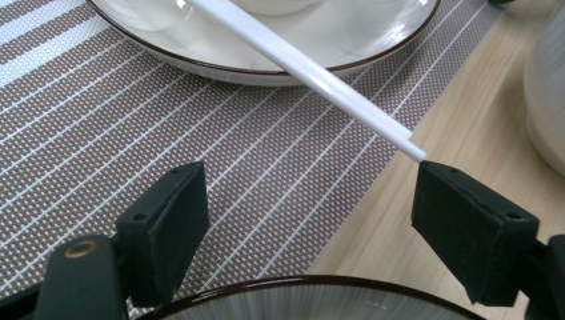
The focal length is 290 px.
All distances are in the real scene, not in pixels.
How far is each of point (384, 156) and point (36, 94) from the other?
0.527ft

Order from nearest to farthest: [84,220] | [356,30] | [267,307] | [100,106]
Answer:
[267,307], [84,220], [100,106], [356,30]

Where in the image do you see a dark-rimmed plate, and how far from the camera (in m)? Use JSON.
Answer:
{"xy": [300, 300], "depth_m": 0.072}

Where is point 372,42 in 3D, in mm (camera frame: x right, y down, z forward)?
(44, -58, 143)

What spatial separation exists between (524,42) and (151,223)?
8.98 inches

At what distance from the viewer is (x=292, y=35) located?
14.8 centimetres

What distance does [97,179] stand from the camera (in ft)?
0.383

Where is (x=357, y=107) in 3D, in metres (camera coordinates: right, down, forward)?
(0.026, -0.018, 0.099)

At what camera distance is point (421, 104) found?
0.487 ft

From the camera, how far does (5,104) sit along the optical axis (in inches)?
4.95

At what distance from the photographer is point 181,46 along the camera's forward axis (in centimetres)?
13.5

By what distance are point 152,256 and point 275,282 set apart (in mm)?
29

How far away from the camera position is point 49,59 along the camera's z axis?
138mm

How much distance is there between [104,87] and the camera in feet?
0.441

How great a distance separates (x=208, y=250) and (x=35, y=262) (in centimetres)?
6.1

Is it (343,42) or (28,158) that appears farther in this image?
(343,42)

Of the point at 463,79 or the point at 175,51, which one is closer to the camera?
the point at 175,51

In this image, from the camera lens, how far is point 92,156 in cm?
12.0
